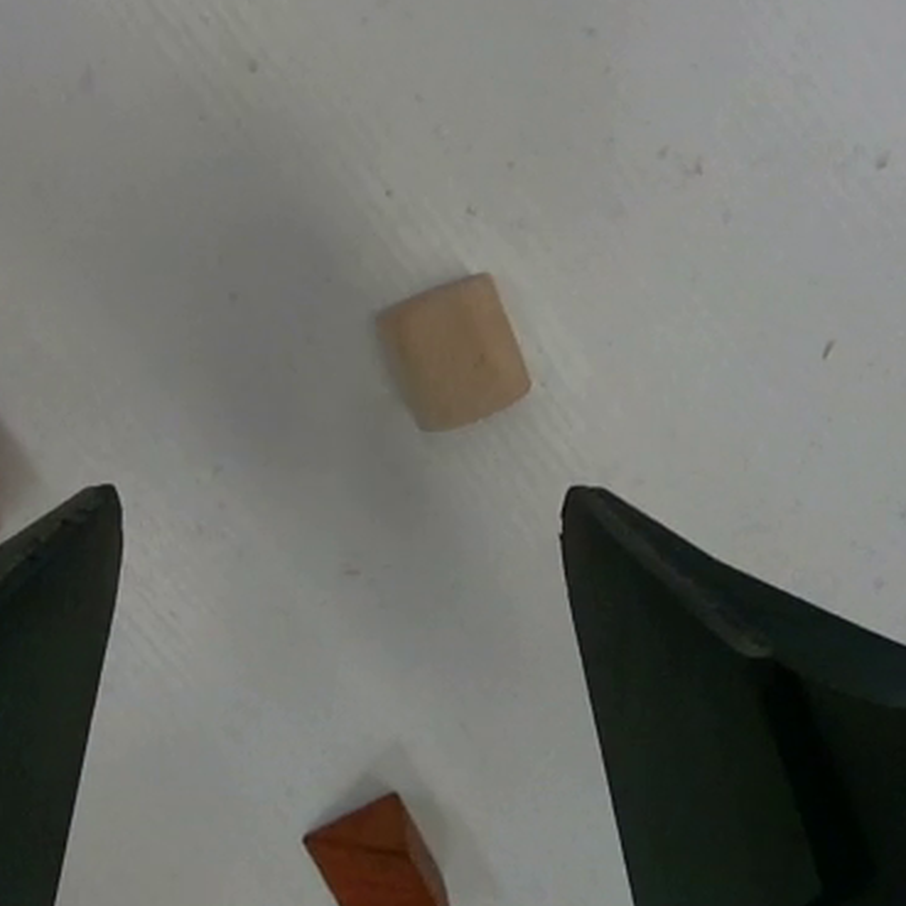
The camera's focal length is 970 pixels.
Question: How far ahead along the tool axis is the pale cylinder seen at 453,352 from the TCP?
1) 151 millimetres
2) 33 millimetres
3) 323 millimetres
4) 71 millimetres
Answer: 4

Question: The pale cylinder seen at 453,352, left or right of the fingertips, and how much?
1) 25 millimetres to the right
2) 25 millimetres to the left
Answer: 1

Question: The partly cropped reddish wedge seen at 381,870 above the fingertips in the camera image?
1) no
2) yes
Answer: 1

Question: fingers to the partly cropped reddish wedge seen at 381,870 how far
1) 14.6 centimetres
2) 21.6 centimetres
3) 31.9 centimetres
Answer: 1

